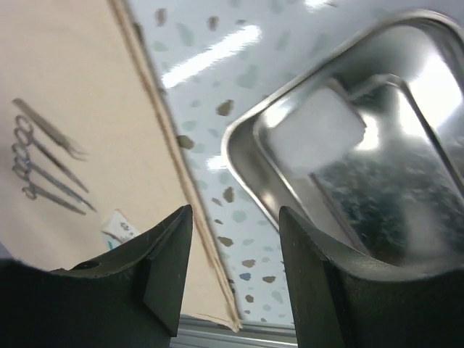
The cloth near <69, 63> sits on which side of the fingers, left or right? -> Left
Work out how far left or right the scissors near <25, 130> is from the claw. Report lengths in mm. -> Left by 290 mm
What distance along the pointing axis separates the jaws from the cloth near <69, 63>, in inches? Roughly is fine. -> 8 in
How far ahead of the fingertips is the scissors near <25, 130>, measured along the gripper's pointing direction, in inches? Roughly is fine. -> 8 in
